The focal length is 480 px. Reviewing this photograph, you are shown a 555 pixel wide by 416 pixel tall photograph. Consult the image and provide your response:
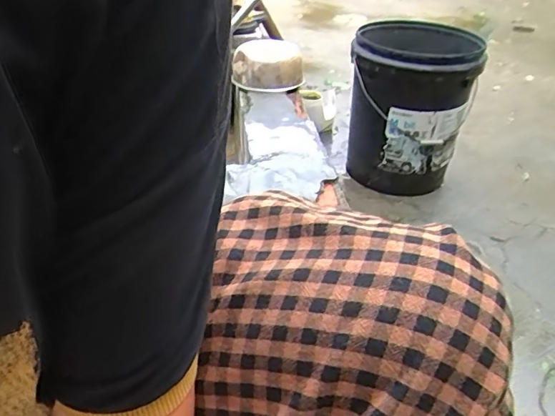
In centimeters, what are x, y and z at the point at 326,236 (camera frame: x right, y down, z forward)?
(2.7, 1.6, 27.2)

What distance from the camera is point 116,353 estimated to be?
220 mm

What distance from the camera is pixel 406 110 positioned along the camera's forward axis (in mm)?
1158

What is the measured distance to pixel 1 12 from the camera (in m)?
0.139

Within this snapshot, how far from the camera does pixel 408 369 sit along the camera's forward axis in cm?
21.9

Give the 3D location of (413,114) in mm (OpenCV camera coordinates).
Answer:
(328, -225, 1168)

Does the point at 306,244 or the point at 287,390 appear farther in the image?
the point at 306,244

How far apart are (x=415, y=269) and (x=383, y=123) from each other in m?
1.017

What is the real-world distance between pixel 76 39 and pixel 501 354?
0.223m

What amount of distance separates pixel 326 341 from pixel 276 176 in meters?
0.533

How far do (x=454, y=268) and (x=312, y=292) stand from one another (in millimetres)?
71

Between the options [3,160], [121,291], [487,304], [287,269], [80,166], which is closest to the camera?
[3,160]

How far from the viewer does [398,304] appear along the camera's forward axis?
0.227 m

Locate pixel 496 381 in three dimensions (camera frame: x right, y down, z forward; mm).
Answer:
(101, 80, 224)

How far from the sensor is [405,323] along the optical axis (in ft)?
0.732

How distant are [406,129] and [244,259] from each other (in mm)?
982

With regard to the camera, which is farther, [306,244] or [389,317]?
[306,244]

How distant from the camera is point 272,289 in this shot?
0.864 feet

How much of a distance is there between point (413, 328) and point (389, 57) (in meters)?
1.022

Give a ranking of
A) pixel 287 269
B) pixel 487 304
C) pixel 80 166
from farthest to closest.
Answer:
pixel 287 269, pixel 487 304, pixel 80 166

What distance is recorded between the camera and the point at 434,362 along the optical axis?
218 millimetres

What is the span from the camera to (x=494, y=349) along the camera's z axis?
0.747 feet

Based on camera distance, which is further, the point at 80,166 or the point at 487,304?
the point at 487,304
